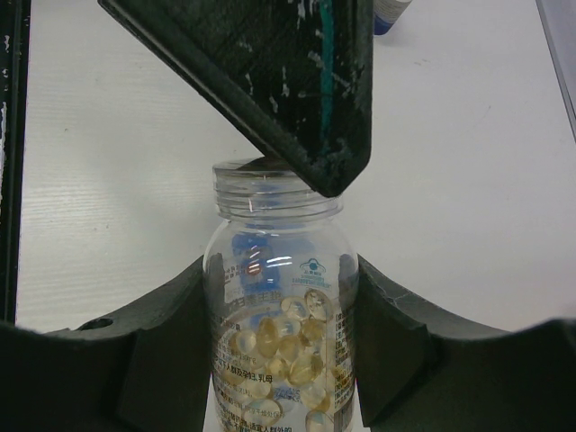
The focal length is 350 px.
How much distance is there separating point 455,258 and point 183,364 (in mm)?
391

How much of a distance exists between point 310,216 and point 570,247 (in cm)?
52.5

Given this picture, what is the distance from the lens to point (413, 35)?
473 mm

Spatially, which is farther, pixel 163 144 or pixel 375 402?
pixel 163 144

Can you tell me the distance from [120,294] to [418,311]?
28.9cm

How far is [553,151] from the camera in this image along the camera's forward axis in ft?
1.635

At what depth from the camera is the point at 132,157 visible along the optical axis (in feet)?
1.102

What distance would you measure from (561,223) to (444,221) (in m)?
0.191

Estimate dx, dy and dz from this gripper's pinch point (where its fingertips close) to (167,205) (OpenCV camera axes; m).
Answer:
(-0.113, -0.028, 0.185)

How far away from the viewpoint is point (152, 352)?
7.0 centimetres

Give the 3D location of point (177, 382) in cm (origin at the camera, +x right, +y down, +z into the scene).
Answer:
(-2.7, 4.1, 8.6)

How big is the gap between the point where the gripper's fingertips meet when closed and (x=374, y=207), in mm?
267

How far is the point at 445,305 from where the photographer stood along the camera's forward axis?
1.290 feet

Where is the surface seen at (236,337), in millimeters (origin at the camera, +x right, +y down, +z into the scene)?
(-14, 33, 97)

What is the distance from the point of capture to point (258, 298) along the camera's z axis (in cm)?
9.4

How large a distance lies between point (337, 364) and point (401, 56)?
1.503 feet

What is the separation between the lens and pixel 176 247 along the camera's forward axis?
1.076 feet

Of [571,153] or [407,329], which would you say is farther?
[571,153]

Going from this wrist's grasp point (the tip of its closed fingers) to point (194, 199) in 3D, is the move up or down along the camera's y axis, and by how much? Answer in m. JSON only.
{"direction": "up", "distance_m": 0.034}

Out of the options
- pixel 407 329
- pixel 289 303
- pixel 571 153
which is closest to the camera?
pixel 407 329

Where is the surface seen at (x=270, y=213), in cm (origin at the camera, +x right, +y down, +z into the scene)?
(-0.5, -0.1, 9.4)

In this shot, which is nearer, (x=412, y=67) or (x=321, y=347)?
(x=321, y=347)

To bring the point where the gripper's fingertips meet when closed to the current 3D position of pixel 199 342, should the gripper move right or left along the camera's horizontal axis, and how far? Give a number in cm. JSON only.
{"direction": "left", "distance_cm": 2.5}

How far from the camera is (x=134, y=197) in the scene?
1.075ft

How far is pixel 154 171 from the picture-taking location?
338 mm

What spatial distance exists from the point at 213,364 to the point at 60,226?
0.878ft

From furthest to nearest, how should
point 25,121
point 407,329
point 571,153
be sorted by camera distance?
point 571,153 → point 25,121 → point 407,329
